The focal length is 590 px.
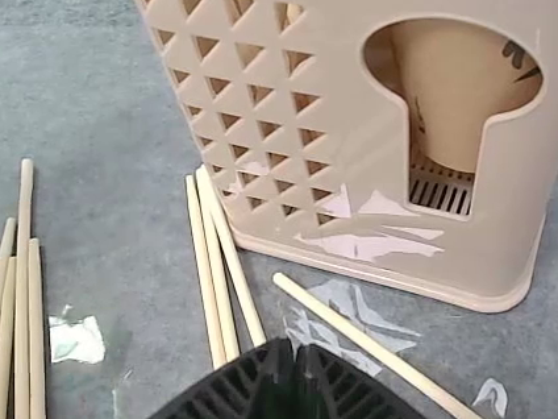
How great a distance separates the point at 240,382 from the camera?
11.4 centimetres

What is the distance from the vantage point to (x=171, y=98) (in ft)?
1.182

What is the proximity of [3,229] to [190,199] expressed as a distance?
96mm

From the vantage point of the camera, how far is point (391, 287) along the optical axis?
0.829ft

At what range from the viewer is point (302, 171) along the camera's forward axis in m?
0.219

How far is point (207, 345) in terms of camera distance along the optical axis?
0.821 ft

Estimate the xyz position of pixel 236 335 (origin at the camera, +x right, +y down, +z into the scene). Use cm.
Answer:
(-1.8, 5.3, 24.9)

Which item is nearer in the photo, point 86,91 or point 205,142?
point 205,142

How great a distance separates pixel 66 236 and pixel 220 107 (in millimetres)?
134

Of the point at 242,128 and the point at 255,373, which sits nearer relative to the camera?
the point at 255,373

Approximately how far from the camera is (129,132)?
346 mm

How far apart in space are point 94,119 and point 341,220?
189 mm

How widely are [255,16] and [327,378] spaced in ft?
0.341

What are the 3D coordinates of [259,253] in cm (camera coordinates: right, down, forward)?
(-0.9, 2.0, 27.7)

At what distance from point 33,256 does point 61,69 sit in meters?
0.152

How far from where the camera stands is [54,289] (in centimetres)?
28.4

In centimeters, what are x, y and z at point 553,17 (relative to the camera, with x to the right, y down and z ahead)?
(6.2, -4.3, 13.2)

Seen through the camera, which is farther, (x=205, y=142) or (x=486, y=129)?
(x=205, y=142)

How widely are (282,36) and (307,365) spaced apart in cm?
9.6

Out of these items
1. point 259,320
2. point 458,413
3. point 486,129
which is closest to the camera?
point 486,129

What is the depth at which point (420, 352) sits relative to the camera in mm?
232

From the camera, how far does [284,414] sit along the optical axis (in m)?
0.117

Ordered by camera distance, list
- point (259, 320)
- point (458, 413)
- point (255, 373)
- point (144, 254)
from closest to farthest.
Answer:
point (255, 373) → point (458, 413) → point (259, 320) → point (144, 254)
